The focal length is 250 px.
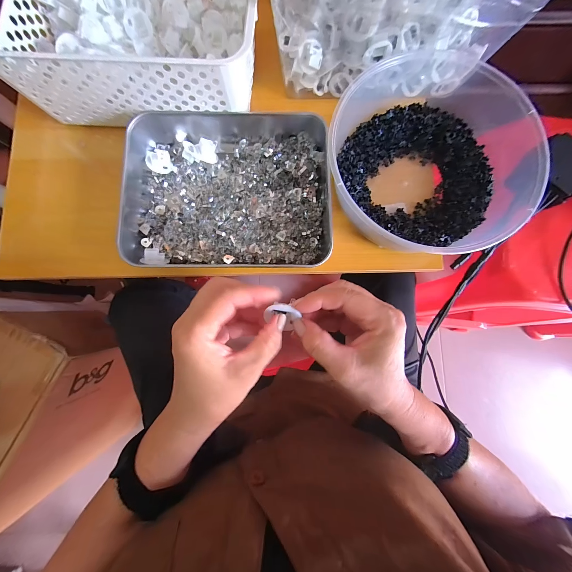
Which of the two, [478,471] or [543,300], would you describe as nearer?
[478,471]

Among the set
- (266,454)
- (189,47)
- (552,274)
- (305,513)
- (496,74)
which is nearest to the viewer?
(305,513)

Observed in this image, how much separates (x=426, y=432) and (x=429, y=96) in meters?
0.442

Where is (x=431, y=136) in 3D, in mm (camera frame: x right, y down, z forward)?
(202, -208, 343)

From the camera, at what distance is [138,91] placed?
280mm

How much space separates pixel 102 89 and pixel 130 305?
28.1 cm

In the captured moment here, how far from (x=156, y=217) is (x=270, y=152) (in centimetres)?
18.0

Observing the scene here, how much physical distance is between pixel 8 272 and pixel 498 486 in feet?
2.027

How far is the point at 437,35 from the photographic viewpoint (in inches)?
11.56

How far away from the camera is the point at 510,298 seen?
0.420m

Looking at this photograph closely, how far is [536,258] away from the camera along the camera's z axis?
38.6 centimetres

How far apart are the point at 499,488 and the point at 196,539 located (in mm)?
257

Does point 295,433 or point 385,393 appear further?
point 295,433

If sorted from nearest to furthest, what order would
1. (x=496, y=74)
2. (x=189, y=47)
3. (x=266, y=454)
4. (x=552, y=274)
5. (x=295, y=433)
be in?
(x=266, y=454), (x=295, y=433), (x=496, y=74), (x=189, y=47), (x=552, y=274)

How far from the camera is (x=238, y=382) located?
18.3 cm

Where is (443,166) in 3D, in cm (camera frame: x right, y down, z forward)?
(22.2, -16.9, 34.9)

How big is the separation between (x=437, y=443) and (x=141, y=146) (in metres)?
0.458

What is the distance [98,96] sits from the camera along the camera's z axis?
29.2 cm

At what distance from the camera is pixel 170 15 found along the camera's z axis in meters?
0.315

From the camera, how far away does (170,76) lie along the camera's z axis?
0.863ft

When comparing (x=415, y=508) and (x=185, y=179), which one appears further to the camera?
(x=185, y=179)

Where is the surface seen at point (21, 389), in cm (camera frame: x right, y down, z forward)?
(-39.8, 15.5, 37.1)

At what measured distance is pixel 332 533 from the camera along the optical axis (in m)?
0.152
